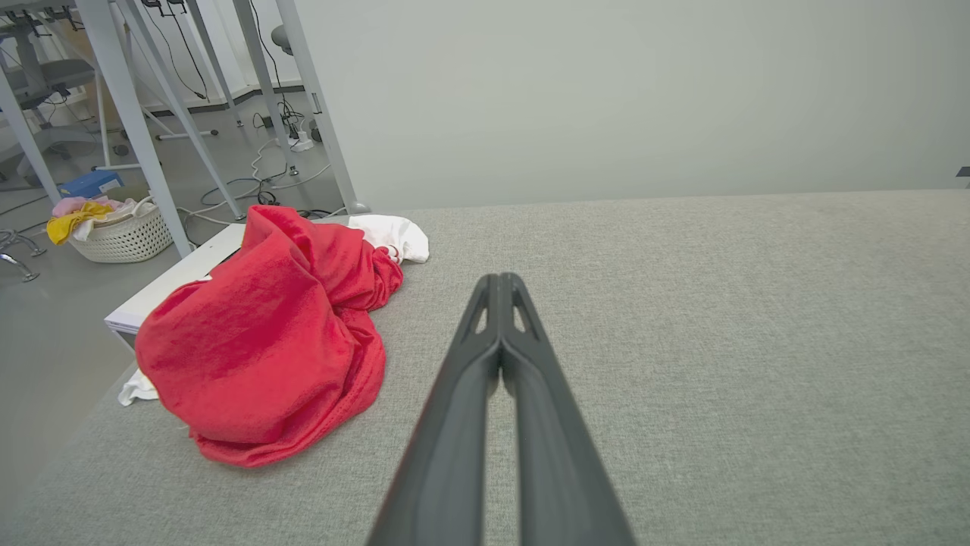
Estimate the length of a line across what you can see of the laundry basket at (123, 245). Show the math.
True span ≈ 14.0 cm
Opposite edges: (111, 220), (132, 263)
Span in the image = √((132 - 111)² + (263 - 220)²) = 48 px
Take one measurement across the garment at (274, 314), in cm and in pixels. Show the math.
True span ≈ 16.5 cm
Opposite edges: (223, 462), (308, 220)
Span in the image = √((308 - 223)² + (462 - 220)²) = 256 px
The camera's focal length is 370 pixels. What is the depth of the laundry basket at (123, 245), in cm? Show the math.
Depth = focal length · true span / span in the image = 370 · 14.0 / 48 = 107.9 cm
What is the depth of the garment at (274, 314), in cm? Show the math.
Depth = focal length · true span / span in the image = 370 · 16.5 / 256 = 23.8 cm
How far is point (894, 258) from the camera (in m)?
0.316
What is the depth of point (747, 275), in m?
0.311
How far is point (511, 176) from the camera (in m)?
0.694
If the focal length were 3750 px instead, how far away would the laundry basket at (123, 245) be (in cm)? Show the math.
Depth = focal length · true span / span in the image = 3750 · 14.0 / 48 = 1093.8 cm
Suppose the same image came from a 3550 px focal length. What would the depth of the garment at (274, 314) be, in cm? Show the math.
Depth = focal length · true span / span in the image = 3550 · 16.5 / 256 = 228.8 cm
